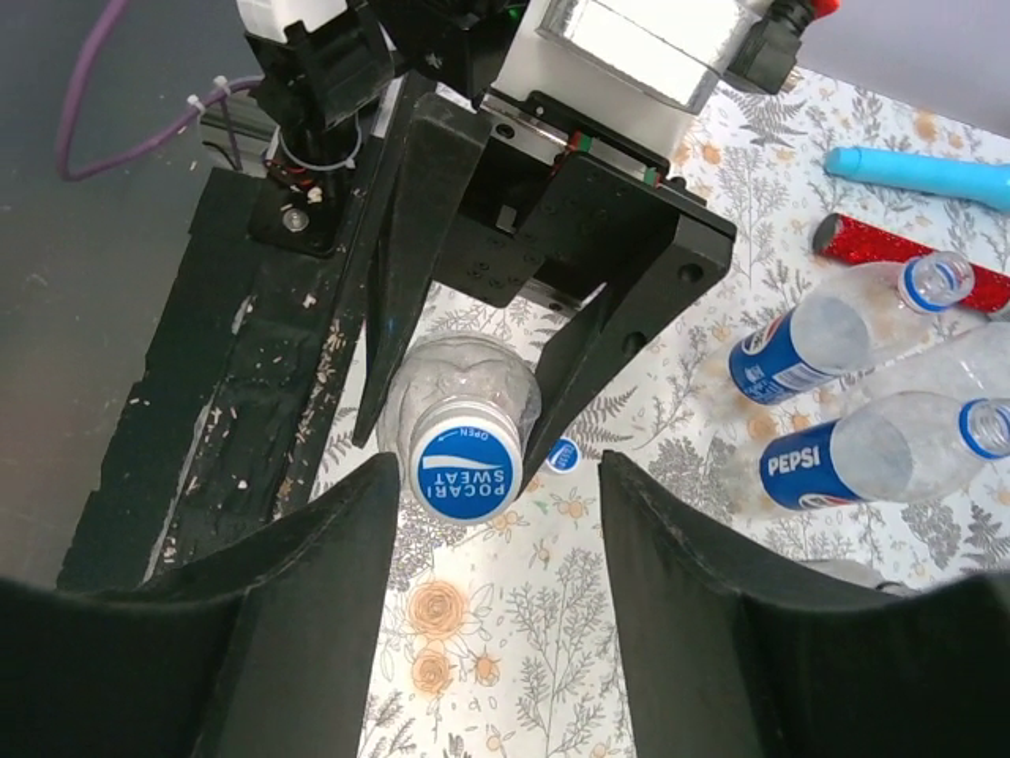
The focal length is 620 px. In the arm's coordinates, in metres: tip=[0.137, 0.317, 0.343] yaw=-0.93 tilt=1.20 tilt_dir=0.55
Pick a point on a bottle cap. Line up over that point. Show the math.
Bottle cap: at (464, 477)
Spot straight below the gripper: (491, 473)
Offset right in the image ≈ -0.006 m
Offset up in the image ≈ 0.000 m
Image right, in the arm's axes = (cos(yaw), sin(yaw)) = (cos(-0.93), sin(-0.93)) = (0.598, -0.802)
Image up, in the arm's axes = (-sin(yaw), cos(yaw)) = (0.802, 0.598)
Move = offset right × image right + offset up × image up = -0.006 × (0.598, -0.802) + 0.000 × (0.802, 0.598) = (-0.004, 0.005) m
Target = tip + move = (0.137, 0.317) + (-0.004, 0.005) = (0.133, 0.322) m
Length of the move = √((-0.004)² + 0.005²) = 0.006 m
Lined up already (within 0.02 m)? 0.006 < 0.02, so yes
